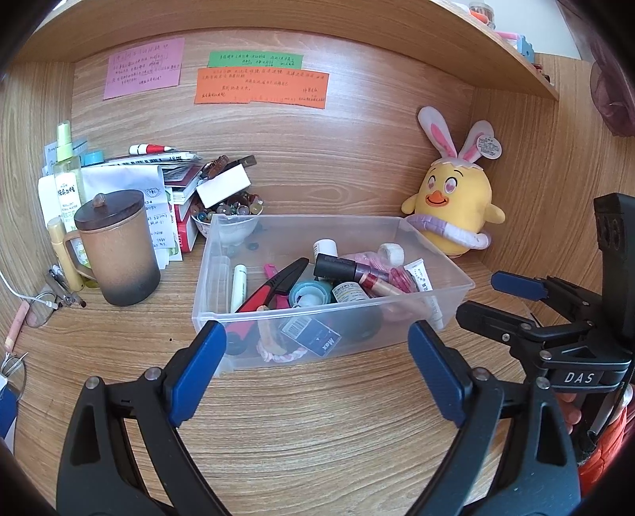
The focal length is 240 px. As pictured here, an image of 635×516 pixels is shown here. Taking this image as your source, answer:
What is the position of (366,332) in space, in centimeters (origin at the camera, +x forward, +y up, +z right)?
(19.9, -6.6, 4.2)

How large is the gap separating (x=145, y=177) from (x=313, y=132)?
26.7cm

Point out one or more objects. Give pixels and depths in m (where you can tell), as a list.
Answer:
- yellow plush chick [453, 206]: 0.342 m
- brown lidded mug [115, 246]: 0.180 m
- clear plastic box [302, 217]
- spray bottle [68, 167]

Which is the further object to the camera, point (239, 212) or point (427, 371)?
point (239, 212)

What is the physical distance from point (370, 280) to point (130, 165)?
0.292 m

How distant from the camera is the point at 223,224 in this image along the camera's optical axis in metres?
0.270

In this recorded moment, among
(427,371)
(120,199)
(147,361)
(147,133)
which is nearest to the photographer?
(427,371)

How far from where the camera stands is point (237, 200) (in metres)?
0.348

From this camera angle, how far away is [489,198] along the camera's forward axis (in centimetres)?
32.6

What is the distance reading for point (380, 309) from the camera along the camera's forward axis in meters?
0.182

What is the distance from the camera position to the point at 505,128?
11.97 inches

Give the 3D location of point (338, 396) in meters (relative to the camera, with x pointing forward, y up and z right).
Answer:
(0.180, -0.118, 0.018)

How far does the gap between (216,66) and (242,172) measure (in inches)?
7.33

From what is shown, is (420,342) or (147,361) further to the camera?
(147,361)

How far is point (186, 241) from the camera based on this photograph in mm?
298

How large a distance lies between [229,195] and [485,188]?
0.402 m

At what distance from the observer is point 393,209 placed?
1.581 feet

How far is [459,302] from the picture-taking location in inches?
8.79
